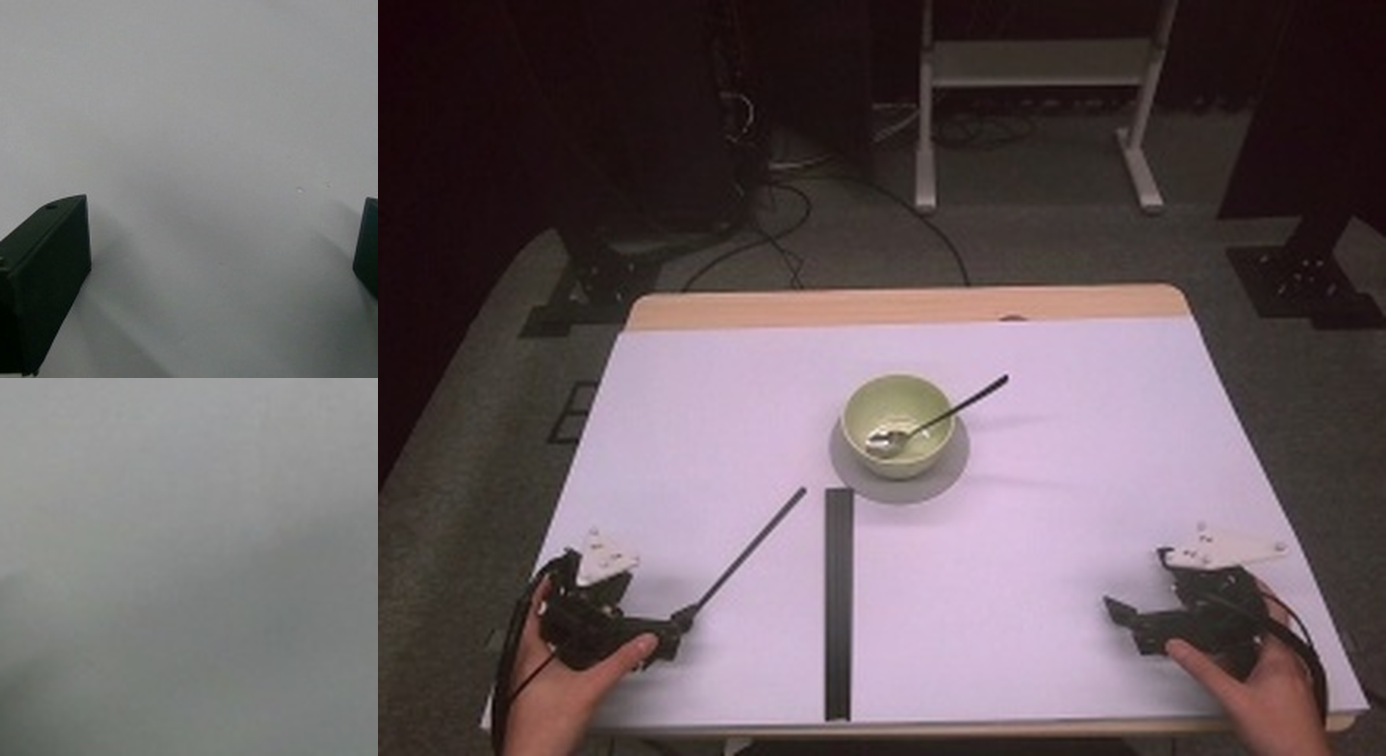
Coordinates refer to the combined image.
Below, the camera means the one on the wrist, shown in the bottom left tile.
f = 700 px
Along the viewing direction, how far away is the surface at <98, 434>?

Around 121 mm

Please give distance of the surface at <34, 705> from the surface at <98, 434>.

Around 46 mm

quick q: the surface at <176, 470> under 90 mm from the cam?

No

Depth estimate for the surface at <140, 599>, please.

Around 110 mm

Depth of the surface at <266, 524> from the viewer?

Around 112 mm

